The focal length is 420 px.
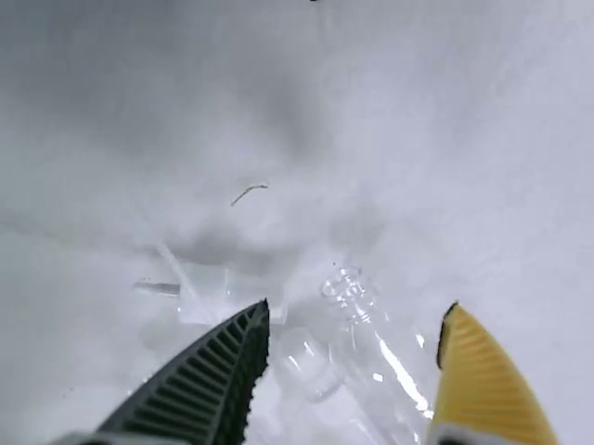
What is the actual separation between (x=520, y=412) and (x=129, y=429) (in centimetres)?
7.5

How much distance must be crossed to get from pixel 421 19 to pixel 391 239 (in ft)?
0.280

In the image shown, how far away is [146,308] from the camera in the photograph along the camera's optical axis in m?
0.183

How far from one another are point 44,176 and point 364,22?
0.131m

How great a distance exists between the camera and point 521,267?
0.193 metres

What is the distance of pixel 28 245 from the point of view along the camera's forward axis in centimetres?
16.8

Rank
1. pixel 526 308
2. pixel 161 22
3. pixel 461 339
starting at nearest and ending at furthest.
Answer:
pixel 461 339, pixel 161 22, pixel 526 308

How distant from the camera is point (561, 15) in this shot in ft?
0.499

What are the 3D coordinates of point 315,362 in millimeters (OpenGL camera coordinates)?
(8, -66, -201)

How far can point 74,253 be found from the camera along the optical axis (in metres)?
0.171

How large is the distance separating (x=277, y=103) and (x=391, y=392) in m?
0.153

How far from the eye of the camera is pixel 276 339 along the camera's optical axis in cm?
19.2

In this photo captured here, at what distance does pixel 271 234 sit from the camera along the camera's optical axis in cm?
17.5

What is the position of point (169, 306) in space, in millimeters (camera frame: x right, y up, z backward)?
(-56, -36, -183)

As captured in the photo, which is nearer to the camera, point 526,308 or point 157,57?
point 157,57

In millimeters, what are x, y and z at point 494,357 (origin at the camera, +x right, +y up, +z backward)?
(45, -31, -97)

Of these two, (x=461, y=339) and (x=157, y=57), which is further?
(x=157, y=57)

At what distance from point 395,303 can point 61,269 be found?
0.145 metres

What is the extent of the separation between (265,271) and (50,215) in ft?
0.288

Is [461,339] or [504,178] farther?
[504,178]

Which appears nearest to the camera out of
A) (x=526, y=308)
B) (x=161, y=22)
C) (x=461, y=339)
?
(x=461, y=339)

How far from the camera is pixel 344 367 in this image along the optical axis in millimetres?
205

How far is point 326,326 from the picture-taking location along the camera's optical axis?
193mm
